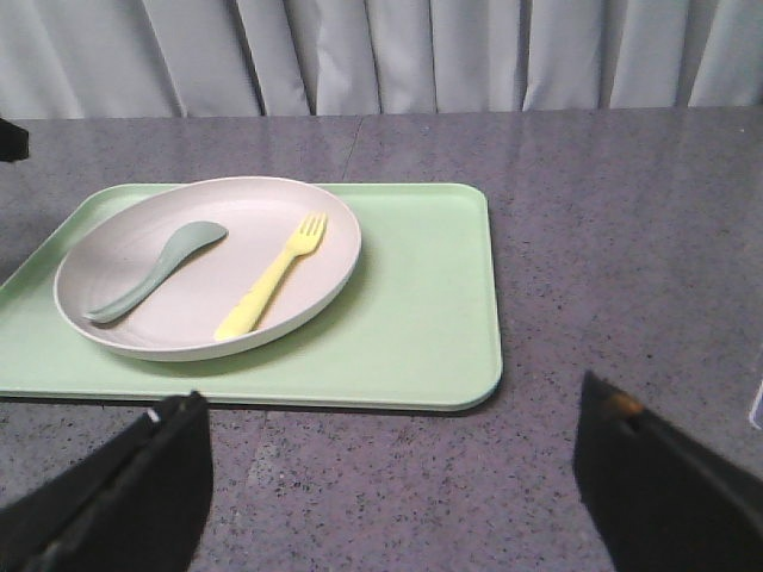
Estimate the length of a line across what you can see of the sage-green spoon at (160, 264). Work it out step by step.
Physical size ≈ 12.7 cm
Edges: (89, 320), (214, 222)
Size in the image = √((214 − 89)² + (320 − 222)²) = 159 px
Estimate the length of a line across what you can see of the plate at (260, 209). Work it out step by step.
Physical size ≈ 21.6 cm
Edges: (57, 307), (360, 231)
Size in the image = √((360 − 57)² + (307 − 231)²) = 312 px
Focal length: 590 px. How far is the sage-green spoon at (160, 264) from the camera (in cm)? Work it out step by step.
Distance from the camera = focal length × physical size / size in the image = 590 × 12.7 / 159 = 47.1 cm
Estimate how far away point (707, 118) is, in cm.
65.1
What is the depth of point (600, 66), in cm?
67.2
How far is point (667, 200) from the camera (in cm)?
52.1
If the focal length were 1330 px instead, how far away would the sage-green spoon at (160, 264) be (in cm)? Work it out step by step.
Distance from the camera = focal length × physical size / size in the image = 1330 × 12.7 / 159 = 106.2 cm
